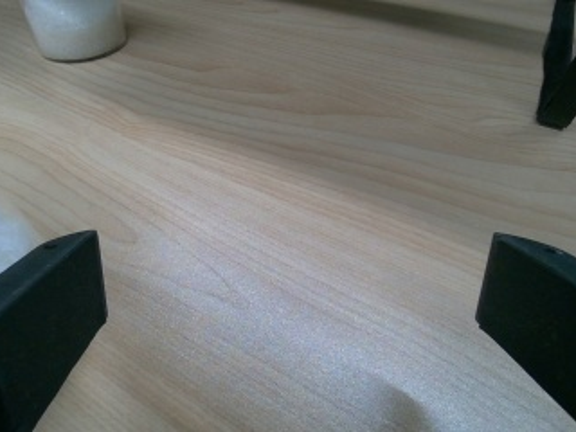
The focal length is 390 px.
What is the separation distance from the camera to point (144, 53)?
34.0 centimetres

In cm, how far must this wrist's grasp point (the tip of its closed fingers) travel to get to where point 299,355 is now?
7.1

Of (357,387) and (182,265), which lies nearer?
(357,387)

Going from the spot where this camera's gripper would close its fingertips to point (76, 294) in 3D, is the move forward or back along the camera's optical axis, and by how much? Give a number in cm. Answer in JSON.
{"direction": "back", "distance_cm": 3.6}

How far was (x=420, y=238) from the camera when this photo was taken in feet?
0.695

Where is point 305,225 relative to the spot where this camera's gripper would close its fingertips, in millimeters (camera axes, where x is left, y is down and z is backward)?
(-10, -1, -100)

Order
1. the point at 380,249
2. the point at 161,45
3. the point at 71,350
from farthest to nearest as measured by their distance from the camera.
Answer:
the point at 161,45 > the point at 380,249 > the point at 71,350

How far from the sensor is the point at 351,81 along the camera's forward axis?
316mm

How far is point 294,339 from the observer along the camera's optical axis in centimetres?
16.7

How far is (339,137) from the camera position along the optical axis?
0.267 meters

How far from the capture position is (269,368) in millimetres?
157

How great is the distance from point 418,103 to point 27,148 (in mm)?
274

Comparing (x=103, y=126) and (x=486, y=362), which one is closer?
(x=486, y=362)

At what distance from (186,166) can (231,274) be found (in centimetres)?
8.6

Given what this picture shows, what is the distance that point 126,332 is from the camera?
161 millimetres

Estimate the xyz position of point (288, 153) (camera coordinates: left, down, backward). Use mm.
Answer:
(0, -40, -253)

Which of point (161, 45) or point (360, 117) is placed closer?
point (360, 117)

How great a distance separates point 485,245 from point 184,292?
15.5 cm

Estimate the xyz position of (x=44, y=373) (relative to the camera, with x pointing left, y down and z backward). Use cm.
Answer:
(4.3, 2.8, -6.5)

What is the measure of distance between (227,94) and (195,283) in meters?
0.170

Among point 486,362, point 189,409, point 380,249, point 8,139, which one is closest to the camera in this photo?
point 189,409

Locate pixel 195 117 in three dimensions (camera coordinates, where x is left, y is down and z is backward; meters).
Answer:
(0.066, -0.070, -0.275)

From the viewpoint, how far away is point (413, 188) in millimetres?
237

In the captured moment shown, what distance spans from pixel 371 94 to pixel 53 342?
28.3 cm

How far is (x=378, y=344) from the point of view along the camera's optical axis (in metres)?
0.169

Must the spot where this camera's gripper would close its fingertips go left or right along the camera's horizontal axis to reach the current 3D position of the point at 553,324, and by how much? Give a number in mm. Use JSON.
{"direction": "right", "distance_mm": 52}

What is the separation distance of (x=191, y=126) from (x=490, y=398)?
0.225m
